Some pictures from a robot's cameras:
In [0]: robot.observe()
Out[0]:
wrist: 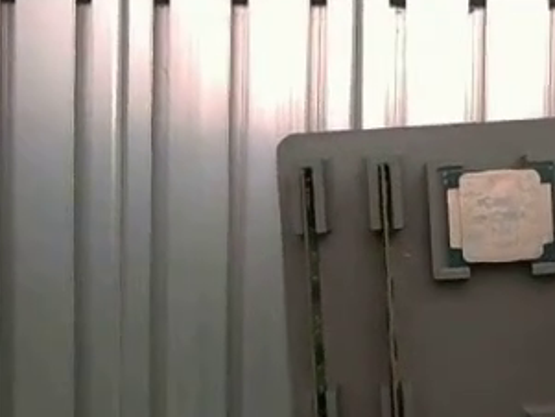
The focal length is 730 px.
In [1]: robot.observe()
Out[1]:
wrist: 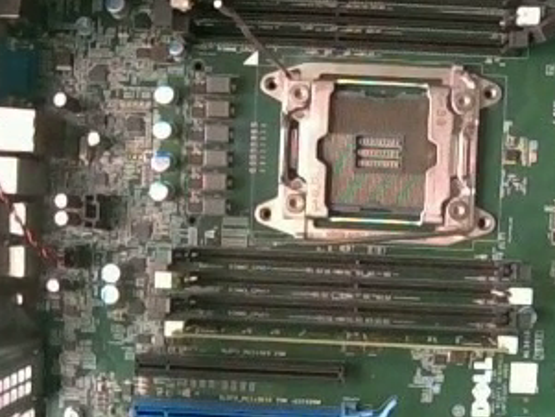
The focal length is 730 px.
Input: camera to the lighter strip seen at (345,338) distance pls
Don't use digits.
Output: thirty-one centimetres
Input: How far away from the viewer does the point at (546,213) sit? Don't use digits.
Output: thirty-one centimetres
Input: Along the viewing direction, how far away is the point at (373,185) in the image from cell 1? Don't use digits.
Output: thirty-one centimetres
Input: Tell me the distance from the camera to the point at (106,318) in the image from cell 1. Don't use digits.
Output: thirty-three centimetres
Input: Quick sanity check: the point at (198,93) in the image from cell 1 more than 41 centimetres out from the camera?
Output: no
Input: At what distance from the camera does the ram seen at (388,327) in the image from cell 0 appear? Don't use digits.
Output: thirty-five centimetres
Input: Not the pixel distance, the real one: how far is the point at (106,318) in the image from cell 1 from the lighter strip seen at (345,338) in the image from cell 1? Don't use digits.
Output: eleven centimetres
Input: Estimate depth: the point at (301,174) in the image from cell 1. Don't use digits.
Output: thirty-two centimetres
